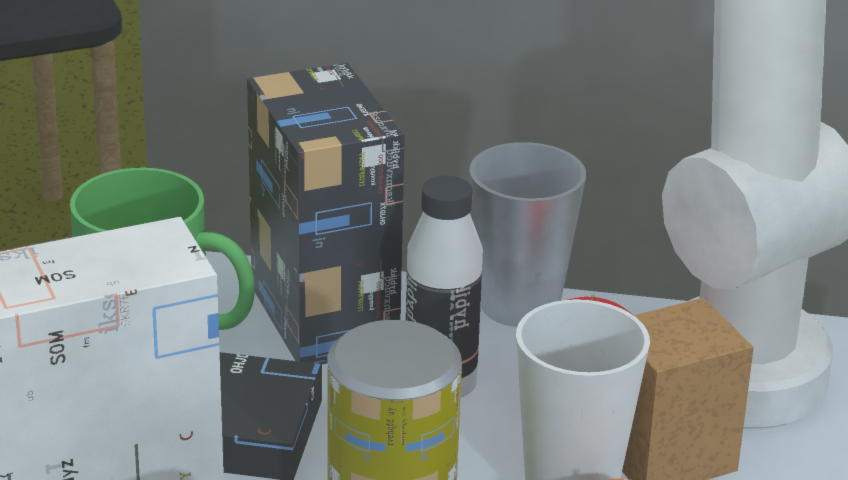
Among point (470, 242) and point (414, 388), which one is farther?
point (470, 242)

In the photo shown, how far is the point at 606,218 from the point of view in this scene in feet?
5.343

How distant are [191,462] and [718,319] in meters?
0.324

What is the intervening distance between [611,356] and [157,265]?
28.6cm

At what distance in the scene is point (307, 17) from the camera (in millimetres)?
1578

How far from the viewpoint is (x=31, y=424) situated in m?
1.073

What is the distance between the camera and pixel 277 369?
1297 millimetres

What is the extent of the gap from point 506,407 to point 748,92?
252 mm

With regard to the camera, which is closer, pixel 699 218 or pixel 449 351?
pixel 449 351

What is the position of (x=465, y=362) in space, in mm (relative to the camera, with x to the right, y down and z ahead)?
(26, 75, 1312)

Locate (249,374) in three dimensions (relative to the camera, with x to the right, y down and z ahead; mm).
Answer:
(-106, 81, 1292)

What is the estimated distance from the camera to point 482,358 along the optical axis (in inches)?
53.61

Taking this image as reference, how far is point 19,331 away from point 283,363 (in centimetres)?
28.5

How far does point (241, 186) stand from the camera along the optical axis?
5.459 feet

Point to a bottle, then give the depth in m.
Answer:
[447, 270], 1.271 m

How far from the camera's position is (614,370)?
115.7cm

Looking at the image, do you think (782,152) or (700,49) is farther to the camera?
(700,49)

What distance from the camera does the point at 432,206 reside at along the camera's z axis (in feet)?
4.132
